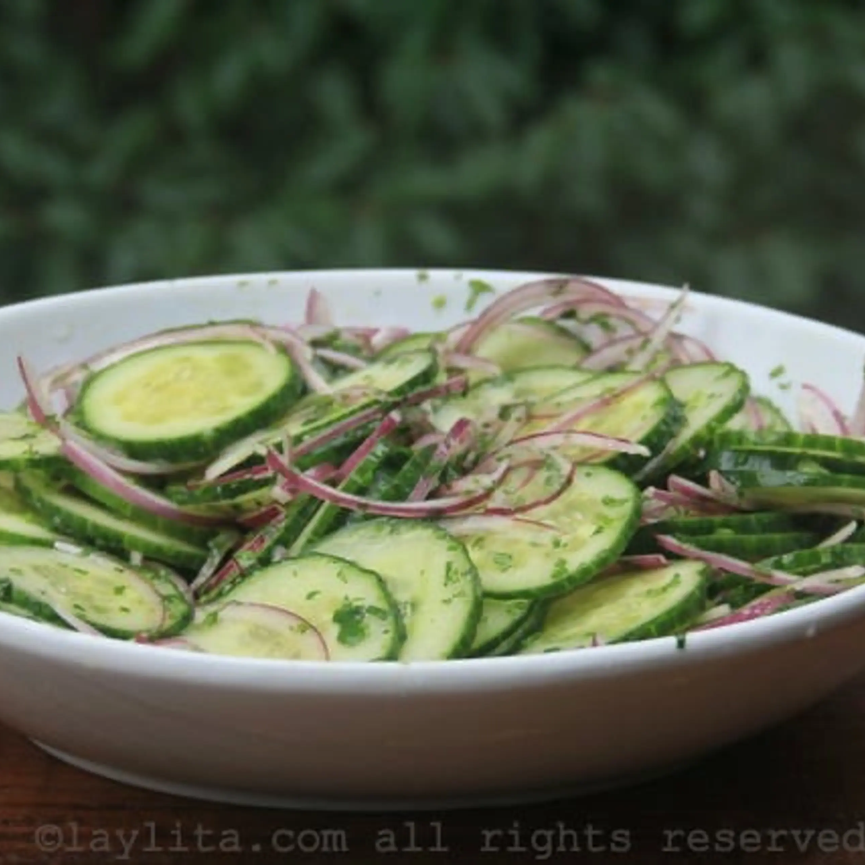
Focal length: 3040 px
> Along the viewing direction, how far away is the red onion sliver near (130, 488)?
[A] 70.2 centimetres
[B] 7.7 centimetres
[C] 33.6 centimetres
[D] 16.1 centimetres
A
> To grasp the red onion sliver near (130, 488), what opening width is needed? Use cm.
0.4 centimetres
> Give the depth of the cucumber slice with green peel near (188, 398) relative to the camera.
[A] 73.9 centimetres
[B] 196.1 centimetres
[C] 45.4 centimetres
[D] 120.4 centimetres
A
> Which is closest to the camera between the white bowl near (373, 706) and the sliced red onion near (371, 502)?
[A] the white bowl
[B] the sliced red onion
A
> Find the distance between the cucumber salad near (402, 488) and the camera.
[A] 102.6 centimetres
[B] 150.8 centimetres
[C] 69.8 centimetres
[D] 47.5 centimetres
C
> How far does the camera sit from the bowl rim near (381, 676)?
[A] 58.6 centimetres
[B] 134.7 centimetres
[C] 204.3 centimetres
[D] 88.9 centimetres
A
